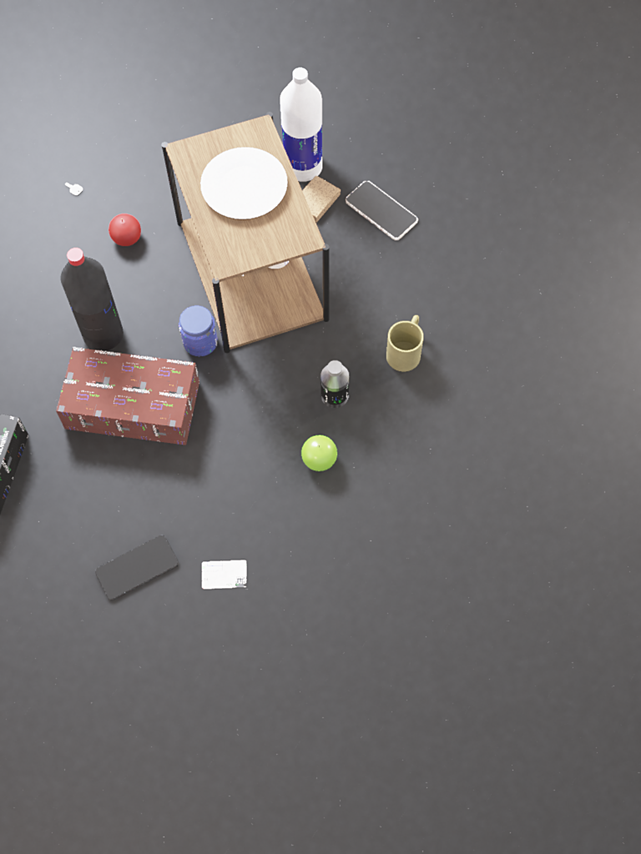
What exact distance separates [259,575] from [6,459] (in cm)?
55.6

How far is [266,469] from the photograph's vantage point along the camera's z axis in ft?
8.015

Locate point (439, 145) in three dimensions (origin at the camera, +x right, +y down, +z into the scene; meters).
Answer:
(0.277, -0.656, 2.780)

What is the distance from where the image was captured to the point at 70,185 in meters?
2.736

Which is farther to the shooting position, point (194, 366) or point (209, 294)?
point (209, 294)

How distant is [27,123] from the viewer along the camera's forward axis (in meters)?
2.815

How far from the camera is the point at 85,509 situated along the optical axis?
2.409 meters

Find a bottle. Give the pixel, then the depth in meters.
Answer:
[302, 126], 2.562 meters

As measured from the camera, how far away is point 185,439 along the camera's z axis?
2453mm

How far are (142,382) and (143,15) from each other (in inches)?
41.94

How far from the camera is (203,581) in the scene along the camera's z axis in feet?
7.691

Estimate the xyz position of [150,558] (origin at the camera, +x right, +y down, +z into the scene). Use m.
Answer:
(-0.335, 0.259, 2.357)

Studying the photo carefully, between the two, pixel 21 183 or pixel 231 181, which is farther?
pixel 21 183

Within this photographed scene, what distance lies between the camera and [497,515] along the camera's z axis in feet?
7.867

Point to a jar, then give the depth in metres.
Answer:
(198,331), 2.466 metres

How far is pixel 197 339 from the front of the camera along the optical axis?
248.0cm

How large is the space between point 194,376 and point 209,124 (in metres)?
0.699

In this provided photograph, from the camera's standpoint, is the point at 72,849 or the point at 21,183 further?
the point at 21,183

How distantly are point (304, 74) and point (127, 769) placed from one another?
1.425 meters
